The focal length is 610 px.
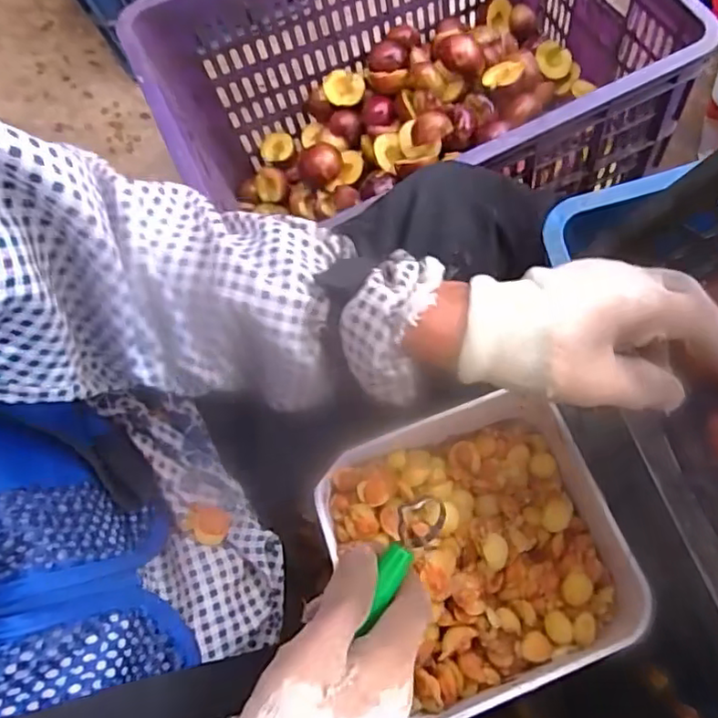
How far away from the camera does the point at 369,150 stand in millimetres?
792

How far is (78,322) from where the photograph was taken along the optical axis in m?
0.344

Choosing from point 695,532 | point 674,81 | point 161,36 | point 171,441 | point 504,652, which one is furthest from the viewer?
point 161,36

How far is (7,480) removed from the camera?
0.359m

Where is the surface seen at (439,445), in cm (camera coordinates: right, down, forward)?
(8.2, 8.2, 57.9)

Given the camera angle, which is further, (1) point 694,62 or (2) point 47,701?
(1) point 694,62

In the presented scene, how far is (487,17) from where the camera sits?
774mm

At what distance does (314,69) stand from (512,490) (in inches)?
23.33

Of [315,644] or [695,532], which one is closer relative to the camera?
[315,644]

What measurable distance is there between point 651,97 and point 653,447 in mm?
376

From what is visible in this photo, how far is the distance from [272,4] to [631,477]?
0.638 meters

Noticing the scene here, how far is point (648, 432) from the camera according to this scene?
39.2 cm

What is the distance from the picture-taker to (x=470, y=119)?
0.735m

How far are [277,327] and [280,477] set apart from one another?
0.245 metres

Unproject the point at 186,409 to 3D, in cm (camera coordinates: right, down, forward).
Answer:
(-11.0, 3.3, 43.8)

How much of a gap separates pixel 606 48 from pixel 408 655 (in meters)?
0.711

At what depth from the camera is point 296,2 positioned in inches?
28.14

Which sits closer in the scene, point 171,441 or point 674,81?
point 171,441

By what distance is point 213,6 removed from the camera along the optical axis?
2.263 feet

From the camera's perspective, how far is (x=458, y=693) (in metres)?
0.472

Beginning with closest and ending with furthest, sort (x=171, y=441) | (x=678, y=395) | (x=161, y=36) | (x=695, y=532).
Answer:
(x=678, y=395) < (x=695, y=532) < (x=171, y=441) < (x=161, y=36)

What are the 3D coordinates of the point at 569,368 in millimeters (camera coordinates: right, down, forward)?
(104, 4, 281)

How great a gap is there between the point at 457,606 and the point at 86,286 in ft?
1.143
